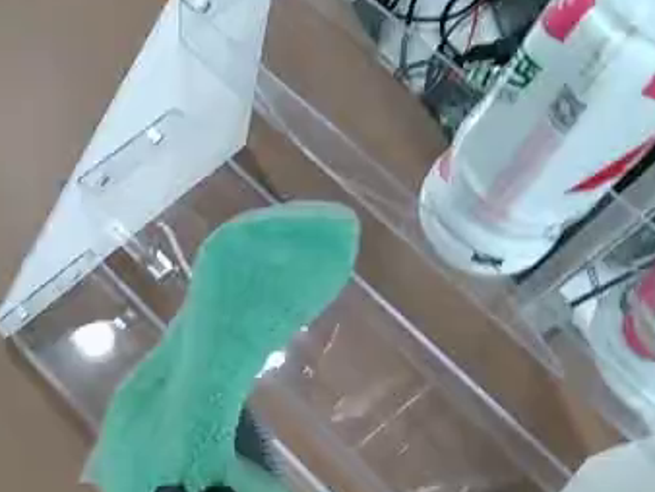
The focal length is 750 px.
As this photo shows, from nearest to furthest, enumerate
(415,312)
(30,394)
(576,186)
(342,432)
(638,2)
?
1. (638,2)
2. (576,186)
3. (30,394)
4. (342,432)
5. (415,312)

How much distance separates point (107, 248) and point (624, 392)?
0.345 meters

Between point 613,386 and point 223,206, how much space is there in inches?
12.58

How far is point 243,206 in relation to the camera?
57.4cm

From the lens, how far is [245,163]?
590 millimetres

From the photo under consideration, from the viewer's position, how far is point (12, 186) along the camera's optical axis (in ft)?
1.776

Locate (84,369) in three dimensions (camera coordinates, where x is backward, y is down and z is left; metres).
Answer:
(-0.493, 0.084, 0.165)

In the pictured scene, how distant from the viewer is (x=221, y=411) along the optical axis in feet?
0.530

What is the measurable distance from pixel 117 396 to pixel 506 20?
1.967ft

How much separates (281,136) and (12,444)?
30.9 centimetres

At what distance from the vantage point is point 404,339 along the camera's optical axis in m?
0.553

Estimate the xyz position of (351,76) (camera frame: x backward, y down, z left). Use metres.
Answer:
(-0.644, -0.143, -0.019)

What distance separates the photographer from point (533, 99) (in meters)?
0.271

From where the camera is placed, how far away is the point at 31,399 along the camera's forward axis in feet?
1.571

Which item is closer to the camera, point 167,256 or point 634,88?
point 634,88

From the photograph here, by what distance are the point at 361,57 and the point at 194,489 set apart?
0.553 meters

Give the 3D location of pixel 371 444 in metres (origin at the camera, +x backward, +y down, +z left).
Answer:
(-0.516, 0.136, -0.029)

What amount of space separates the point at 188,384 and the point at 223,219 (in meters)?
0.407

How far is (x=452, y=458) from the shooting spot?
523mm

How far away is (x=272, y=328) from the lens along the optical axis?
17.3cm

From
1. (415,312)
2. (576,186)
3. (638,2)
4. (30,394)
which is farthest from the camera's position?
(415,312)

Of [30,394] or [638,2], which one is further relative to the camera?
[30,394]
